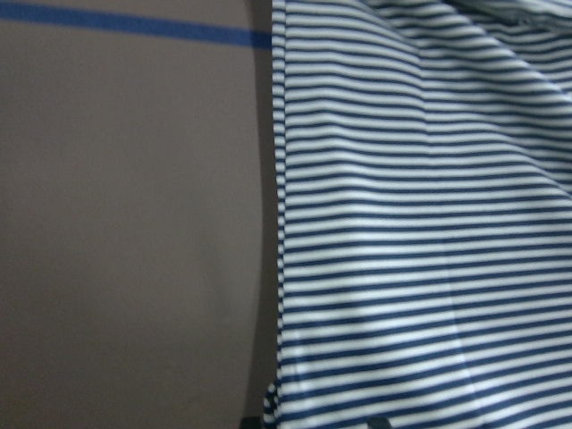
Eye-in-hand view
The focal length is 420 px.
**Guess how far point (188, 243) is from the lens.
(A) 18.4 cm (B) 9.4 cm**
(A)

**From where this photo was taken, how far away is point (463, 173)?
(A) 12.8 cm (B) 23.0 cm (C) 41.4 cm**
(B)

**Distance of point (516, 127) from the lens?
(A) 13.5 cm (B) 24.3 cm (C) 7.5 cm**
(B)

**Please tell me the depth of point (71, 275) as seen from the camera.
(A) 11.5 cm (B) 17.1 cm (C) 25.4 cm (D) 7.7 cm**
(B)

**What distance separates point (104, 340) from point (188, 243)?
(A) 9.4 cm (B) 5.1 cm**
(B)

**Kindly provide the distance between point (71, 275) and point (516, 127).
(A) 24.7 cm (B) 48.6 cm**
(A)

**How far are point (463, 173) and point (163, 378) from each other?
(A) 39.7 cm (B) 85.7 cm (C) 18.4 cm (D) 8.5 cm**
(C)

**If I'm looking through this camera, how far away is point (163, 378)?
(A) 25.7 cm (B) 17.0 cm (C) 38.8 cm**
(B)

